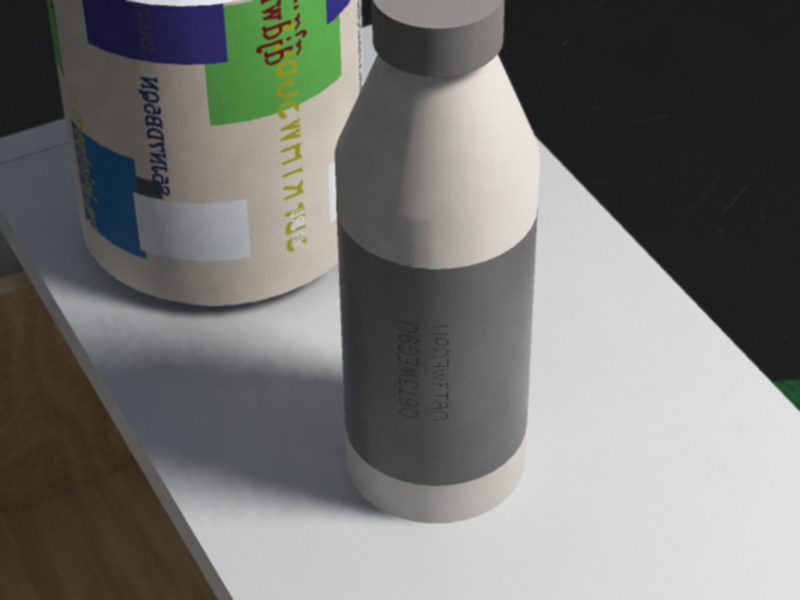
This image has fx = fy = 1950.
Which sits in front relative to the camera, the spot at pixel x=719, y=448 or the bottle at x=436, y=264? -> The bottle at x=436, y=264.
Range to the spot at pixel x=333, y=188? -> 57 centimeters.
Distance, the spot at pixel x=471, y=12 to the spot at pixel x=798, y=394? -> 54 centimeters.
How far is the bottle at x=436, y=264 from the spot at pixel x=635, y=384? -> 12 centimeters.
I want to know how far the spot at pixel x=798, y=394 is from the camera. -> 93 centimeters.
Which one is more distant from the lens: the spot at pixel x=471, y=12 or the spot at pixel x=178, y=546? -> The spot at pixel x=178, y=546.
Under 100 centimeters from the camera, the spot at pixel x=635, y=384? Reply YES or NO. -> YES.
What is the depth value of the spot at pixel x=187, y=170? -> 55 centimeters.
